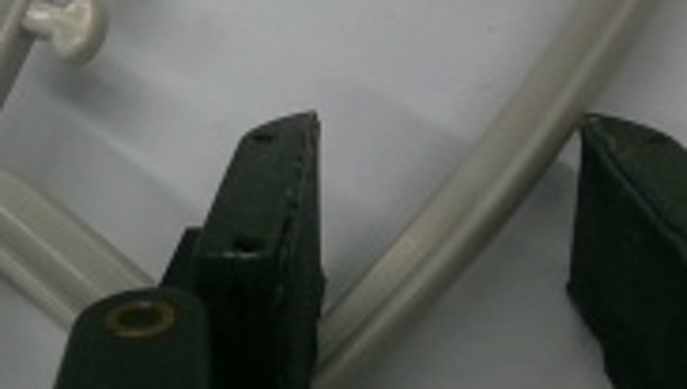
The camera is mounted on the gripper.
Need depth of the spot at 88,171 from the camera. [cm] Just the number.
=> 12.1
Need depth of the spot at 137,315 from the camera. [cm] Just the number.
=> 6.8
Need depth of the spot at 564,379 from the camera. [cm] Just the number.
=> 10.4
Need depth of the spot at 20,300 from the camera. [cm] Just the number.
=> 11.7
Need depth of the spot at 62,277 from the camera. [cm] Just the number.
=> 9.2
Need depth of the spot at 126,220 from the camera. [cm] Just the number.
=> 11.8
